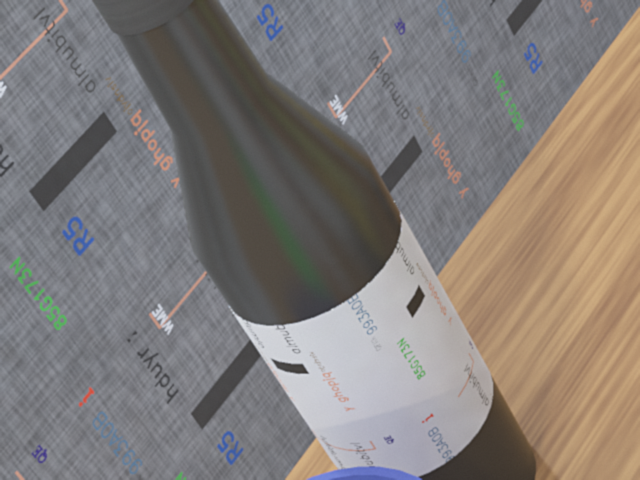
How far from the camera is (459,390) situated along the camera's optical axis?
20.74 inches

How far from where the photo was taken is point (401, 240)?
1.646 ft

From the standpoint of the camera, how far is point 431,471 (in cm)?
53.3

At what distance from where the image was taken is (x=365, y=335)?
0.50 meters

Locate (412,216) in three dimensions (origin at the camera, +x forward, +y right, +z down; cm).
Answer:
(105.5, 5.8, -1.5)

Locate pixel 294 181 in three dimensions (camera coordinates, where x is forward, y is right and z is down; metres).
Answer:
(0.473, -0.007, -0.016)

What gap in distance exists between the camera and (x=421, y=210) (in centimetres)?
106.1

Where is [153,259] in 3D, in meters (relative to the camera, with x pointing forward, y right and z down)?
(0.908, -0.090, 0.011)

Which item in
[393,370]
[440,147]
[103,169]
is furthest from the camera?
[440,147]

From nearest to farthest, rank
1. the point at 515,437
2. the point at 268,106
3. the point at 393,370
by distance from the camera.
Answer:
the point at 268,106
the point at 393,370
the point at 515,437

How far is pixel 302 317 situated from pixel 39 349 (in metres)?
0.40

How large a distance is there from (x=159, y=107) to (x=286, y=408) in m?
0.54

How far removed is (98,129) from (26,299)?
0.314 ft

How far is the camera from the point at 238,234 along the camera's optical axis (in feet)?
1.57

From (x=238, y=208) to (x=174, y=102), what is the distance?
3.6 centimetres

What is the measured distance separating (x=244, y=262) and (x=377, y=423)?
74 millimetres

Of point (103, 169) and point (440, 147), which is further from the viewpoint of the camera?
point (440, 147)

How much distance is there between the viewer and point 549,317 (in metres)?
0.62

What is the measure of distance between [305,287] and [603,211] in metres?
0.20

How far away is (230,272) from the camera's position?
0.49m

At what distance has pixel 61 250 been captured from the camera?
2.831 feet

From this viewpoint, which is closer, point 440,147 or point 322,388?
point 322,388

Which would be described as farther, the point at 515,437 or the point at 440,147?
the point at 440,147
